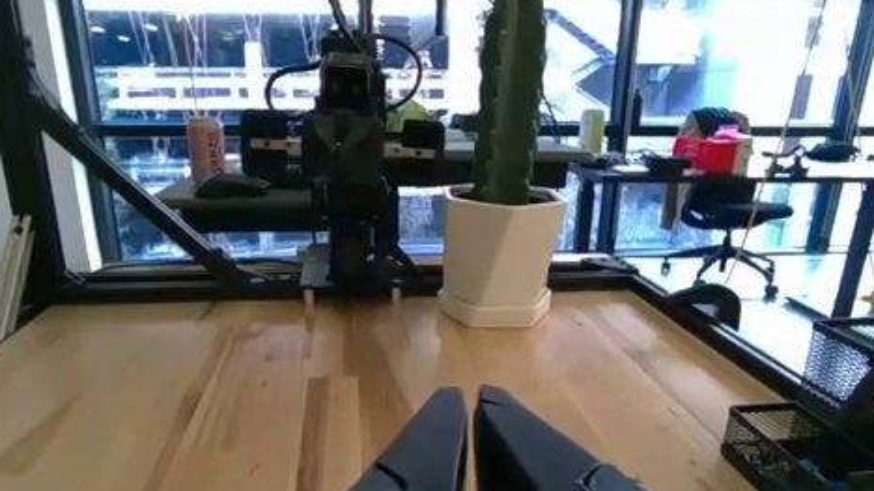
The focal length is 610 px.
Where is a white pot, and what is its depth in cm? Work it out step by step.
Position in the image: (503, 236)
Endpoints: (496, 328), (506, 205)
Apparent span = sqrt((506 - 496)^2 + (328 - 205)^2) = 123 px
Physical span ≈ 13.5 cm
Distance = focal length * physical span / apparent span = 610 * 13.5 / 123 = 67.0 cm
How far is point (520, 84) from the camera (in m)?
0.617
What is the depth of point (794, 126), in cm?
375.9
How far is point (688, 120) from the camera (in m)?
3.274
